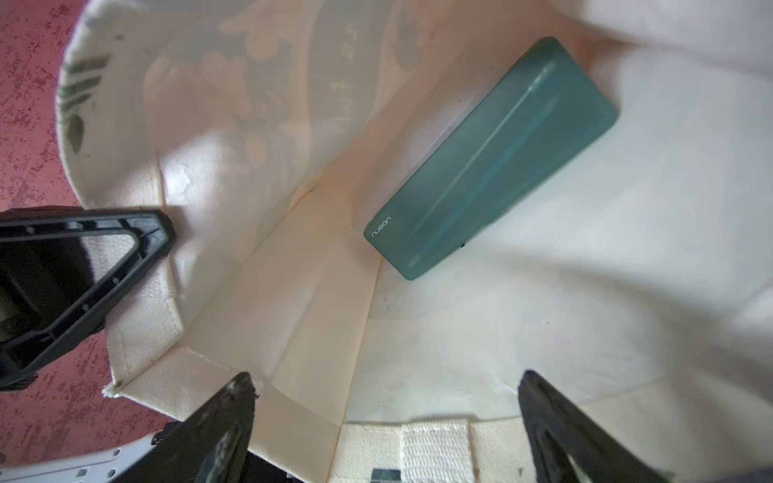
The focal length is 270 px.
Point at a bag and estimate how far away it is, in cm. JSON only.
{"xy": [259, 116], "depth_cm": 15.1}
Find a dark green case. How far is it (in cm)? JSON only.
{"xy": [546, 113], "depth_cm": 17.8}
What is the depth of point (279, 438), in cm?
16.1
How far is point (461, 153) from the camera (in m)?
0.210
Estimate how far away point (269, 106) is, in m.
0.153
